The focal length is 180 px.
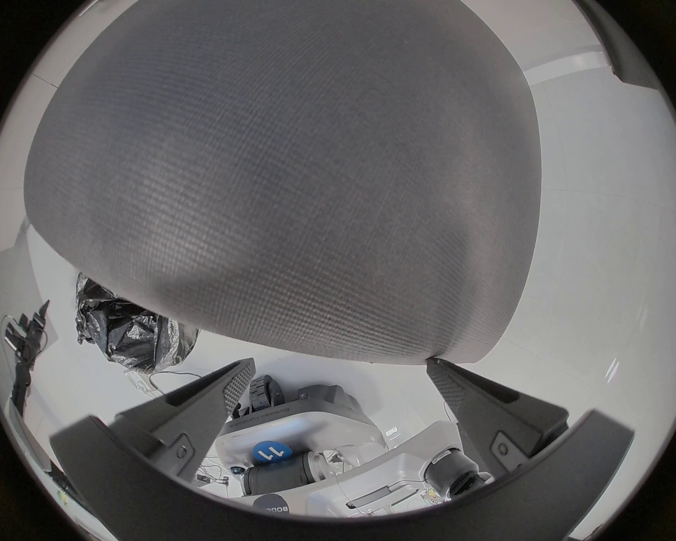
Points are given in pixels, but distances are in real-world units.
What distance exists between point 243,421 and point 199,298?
540 mm

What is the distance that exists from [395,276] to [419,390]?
104.2 cm

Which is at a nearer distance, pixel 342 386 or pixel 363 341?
pixel 363 341

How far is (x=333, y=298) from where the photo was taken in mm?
60

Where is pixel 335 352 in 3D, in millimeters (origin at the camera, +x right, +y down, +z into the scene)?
(-1, 33, 71)

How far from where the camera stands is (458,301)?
80 mm

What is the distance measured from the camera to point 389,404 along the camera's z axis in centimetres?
74.5

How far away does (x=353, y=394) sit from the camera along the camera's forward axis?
67.4 cm

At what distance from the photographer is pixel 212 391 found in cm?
5.2

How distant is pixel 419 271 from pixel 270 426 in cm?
51.0

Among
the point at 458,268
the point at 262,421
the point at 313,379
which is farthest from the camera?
the point at 313,379

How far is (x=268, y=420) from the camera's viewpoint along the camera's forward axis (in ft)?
1.183

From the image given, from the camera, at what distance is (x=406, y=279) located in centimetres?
6.6

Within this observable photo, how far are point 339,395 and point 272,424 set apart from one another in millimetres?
267

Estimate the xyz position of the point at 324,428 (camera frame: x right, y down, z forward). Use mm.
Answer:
(-35, 420, 397)

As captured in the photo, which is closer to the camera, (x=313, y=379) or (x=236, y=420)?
(x=236, y=420)

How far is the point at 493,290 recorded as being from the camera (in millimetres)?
90

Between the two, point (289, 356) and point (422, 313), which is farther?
point (289, 356)

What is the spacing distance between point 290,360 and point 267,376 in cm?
9.6

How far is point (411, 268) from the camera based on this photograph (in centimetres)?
6.6

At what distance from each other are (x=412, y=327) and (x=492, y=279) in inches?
2.48

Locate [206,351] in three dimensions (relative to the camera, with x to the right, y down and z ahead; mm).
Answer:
(-405, 249, 465)

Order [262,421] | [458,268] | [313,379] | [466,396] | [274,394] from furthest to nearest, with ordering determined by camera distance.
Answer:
[313,379] > [274,394] > [262,421] > [458,268] > [466,396]
